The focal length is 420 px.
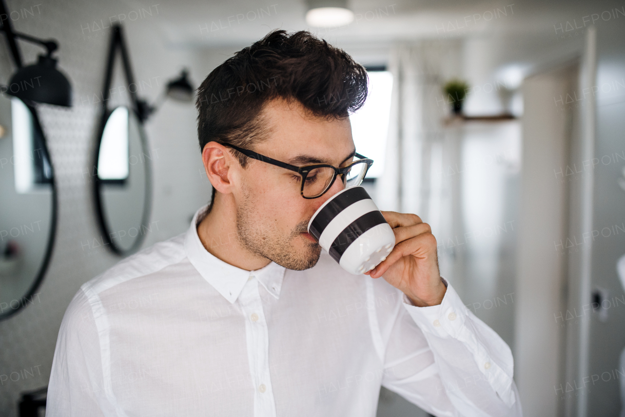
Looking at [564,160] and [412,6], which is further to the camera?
[412,6]

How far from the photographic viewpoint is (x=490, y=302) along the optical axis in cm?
326

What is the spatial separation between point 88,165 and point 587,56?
8.36 ft

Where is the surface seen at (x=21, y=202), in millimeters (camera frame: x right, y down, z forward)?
(-1148, -23, 1648)

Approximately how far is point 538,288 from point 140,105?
2.92 m

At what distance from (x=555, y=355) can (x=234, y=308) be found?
237 centimetres

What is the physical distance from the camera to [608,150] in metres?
1.71

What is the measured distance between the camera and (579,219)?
6.18 feet

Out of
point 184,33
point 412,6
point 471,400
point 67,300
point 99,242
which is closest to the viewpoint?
point 471,400

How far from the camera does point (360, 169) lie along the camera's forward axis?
942mm

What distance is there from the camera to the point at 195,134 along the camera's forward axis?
440cm

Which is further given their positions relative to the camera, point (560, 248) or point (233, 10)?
point (233, 10)

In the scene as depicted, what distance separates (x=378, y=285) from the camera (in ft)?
3.45

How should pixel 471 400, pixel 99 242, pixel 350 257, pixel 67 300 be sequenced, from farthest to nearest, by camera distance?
pixel 99 242 > pixel 67 300 > pixel 471 400 > pixel 350 257

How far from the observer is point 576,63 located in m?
2.07

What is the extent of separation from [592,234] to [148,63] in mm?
3218

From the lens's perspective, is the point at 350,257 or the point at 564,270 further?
the point at 564,270

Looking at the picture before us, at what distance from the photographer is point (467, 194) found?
385 cm

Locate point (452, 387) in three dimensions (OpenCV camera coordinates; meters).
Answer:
(0.31, 0.39, 0.91)

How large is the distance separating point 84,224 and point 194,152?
2.29m

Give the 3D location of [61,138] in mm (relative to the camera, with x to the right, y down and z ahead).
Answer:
(-1229, -343, 2052)

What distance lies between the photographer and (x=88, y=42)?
2.39 m

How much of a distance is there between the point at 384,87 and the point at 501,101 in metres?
1.59
